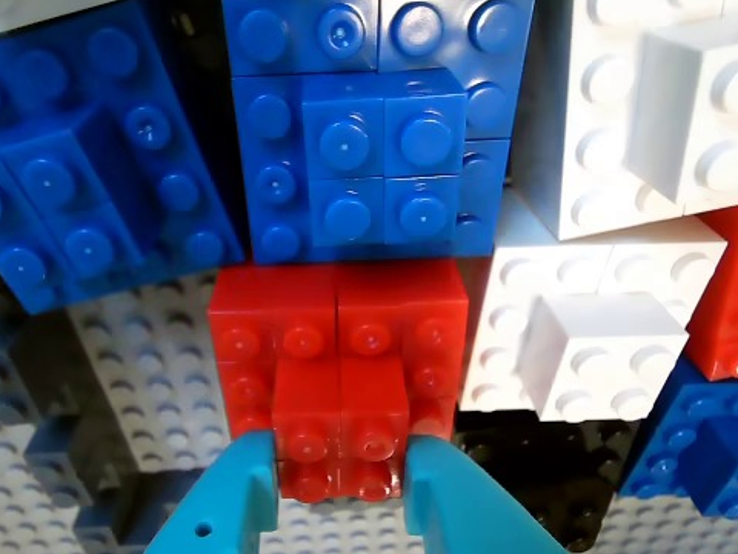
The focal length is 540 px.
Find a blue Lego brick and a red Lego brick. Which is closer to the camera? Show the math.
Blue Lego brick: at (283, 31), depth ≈ 5.4 cm
Red Lego brick: at (731, 340), depth ≈ 7.9 cm
Comparison: 5.4 < 7.9
Closer: blue Lego brick
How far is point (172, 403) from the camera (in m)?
0.112
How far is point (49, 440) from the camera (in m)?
0.095
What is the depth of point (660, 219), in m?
0.067
